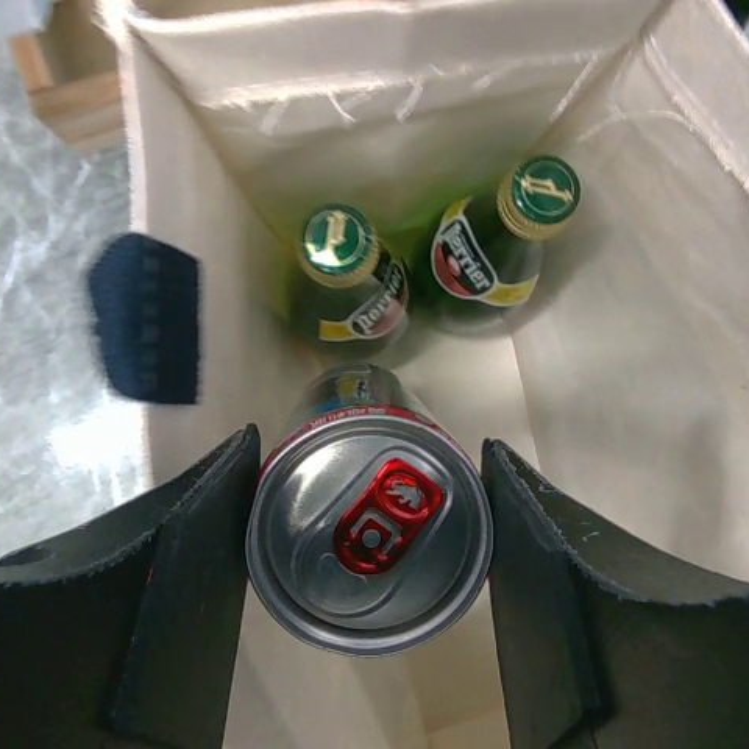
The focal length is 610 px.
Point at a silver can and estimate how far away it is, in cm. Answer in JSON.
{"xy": [369, 534], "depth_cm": 12.5}
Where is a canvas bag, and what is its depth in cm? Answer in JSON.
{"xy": [674, 378], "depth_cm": 24.4}
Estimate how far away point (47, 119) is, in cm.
33.9
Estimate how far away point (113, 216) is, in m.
0.389
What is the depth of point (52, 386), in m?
0.382
